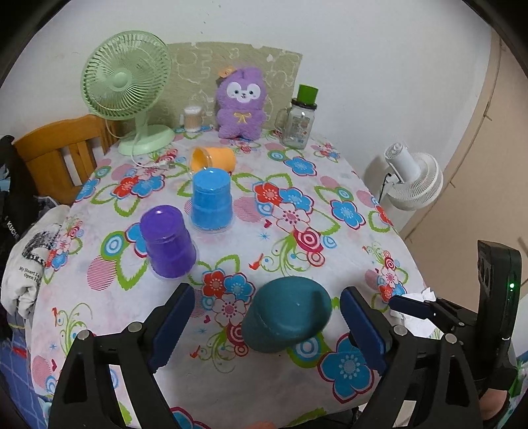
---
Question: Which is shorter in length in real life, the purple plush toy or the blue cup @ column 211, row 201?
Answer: The blue cup.

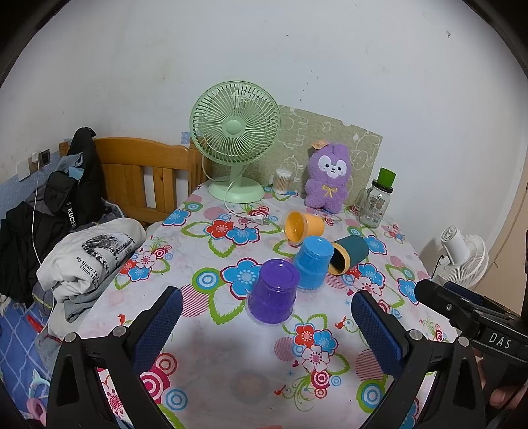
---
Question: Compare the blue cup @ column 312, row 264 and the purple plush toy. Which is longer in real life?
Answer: The purple plush toy.

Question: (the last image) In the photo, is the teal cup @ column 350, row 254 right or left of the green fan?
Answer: Right.

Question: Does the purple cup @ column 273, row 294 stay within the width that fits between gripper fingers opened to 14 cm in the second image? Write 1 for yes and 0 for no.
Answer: 1

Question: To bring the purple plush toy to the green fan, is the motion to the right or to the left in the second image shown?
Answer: Left.

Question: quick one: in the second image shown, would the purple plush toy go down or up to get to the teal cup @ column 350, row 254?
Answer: Down.

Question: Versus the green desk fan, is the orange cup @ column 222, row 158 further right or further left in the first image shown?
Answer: Right.

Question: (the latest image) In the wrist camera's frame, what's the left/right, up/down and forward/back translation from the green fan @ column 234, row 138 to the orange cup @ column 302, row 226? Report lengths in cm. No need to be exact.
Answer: Right 15 cm, then down 20 cm, then forward 0 cm.

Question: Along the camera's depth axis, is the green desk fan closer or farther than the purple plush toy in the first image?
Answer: Closer.

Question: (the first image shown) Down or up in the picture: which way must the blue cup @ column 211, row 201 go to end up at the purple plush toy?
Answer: Up.

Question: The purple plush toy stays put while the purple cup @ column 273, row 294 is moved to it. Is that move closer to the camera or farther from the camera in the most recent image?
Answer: Farther.

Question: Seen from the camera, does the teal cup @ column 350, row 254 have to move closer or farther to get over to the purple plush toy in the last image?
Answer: Farther.

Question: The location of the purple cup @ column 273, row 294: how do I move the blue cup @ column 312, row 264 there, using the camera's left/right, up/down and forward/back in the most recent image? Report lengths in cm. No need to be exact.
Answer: Left 6 cm, then down 3 cm, then back 7 cm.

